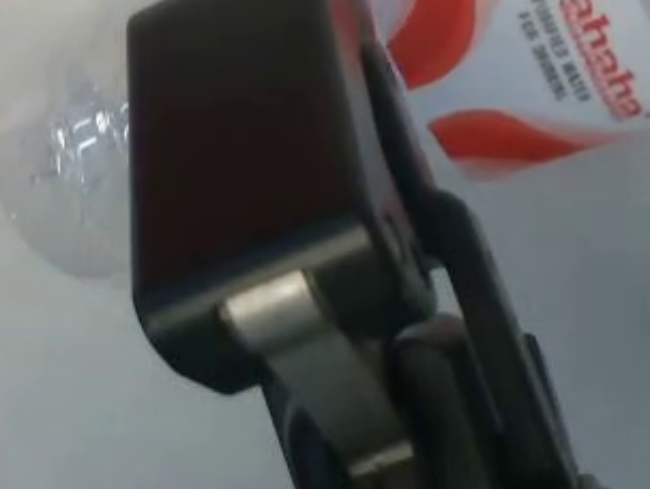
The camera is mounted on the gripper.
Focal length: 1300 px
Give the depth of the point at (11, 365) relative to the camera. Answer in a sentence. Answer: I'd estimate 446 mm.
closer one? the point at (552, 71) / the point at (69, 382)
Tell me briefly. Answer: Closer: the point at (552, 71)
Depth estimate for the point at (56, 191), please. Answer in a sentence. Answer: The point at (56, 191) sits about 304 mm away.
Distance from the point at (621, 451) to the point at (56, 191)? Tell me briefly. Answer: 204 mm
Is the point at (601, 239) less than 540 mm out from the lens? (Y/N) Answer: Y
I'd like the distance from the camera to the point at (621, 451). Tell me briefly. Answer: Estimated at 411 mm.
